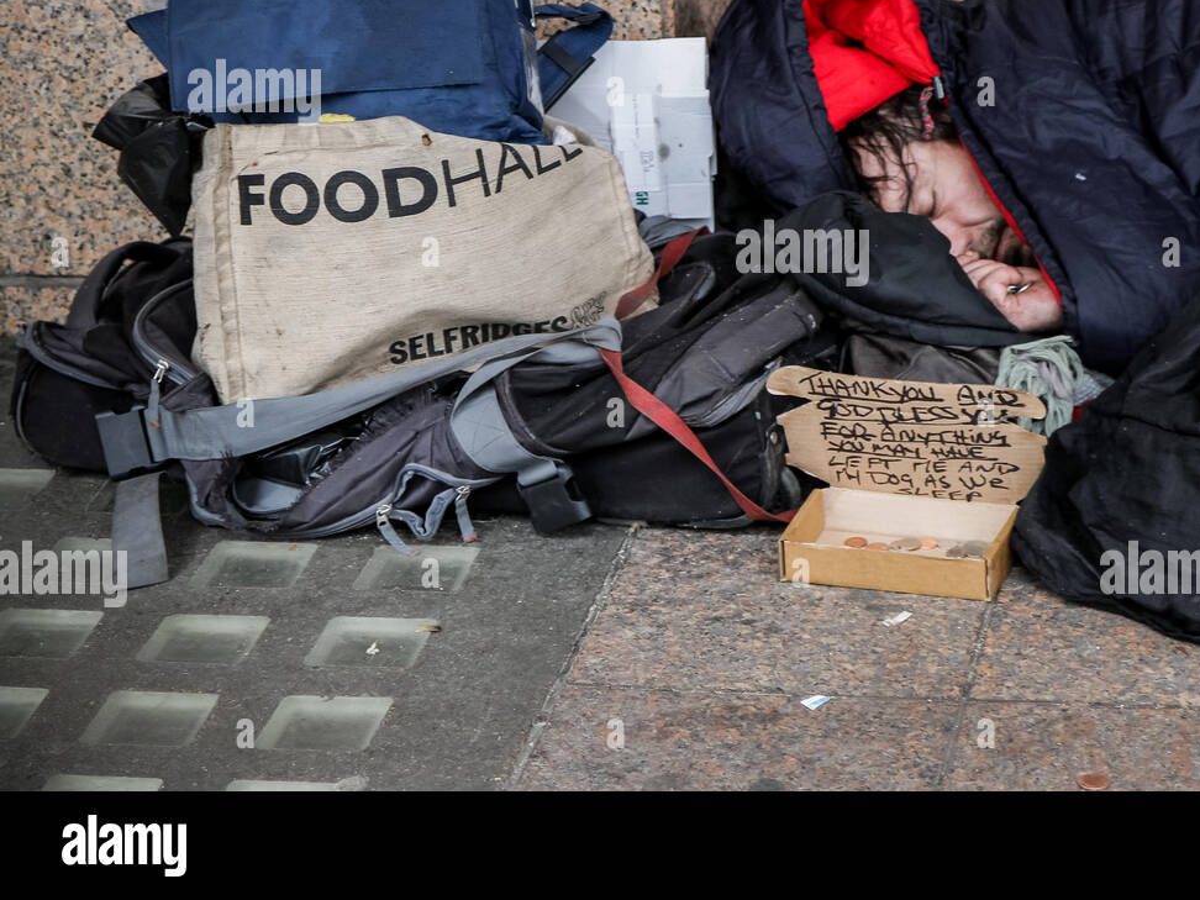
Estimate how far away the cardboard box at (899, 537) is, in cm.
247.5
